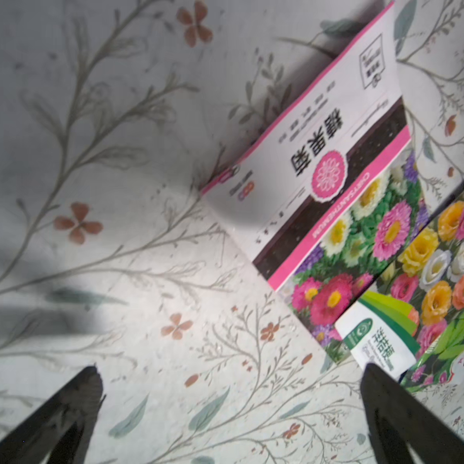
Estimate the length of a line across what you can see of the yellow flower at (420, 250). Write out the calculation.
True size ≈ 3.6 cm
Opposite edges: (403, 270), (436, 233)
Size in pixels = √((436 − 403)² + (270 − 233)²) = 50 px
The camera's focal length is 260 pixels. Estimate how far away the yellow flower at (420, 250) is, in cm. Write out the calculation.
Depth = focal length × true size ÷ size in pixels = 260 × 3.6 ÷ 50 = 18.7 cm
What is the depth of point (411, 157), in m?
0.155
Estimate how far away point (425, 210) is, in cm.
18.0
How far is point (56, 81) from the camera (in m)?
0.078
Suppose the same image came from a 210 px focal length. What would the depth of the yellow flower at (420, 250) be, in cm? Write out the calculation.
Depth = focal length × true size ÷ size in pixels = 210 × 3.6 ÷ 50 = 15.1 cm
